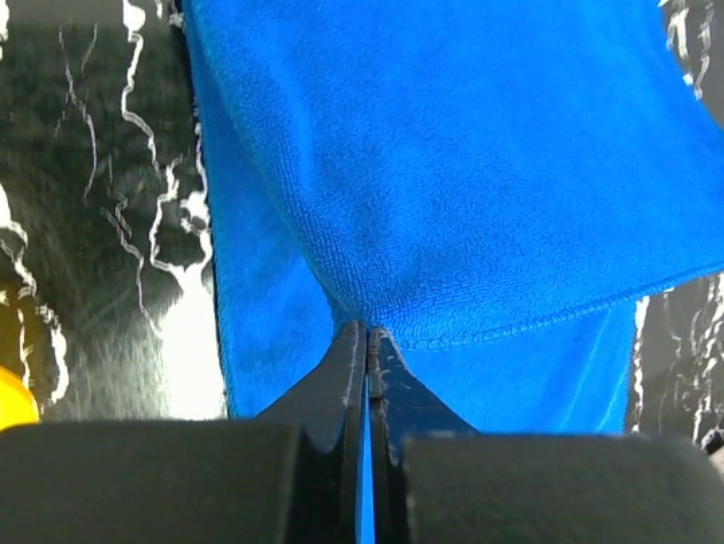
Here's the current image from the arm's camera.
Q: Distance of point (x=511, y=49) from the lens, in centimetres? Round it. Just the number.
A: 25
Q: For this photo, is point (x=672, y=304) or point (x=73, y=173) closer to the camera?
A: point (x=73, y=173)
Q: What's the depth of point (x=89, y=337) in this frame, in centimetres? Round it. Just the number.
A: 20
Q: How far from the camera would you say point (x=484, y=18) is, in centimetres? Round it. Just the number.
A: 25
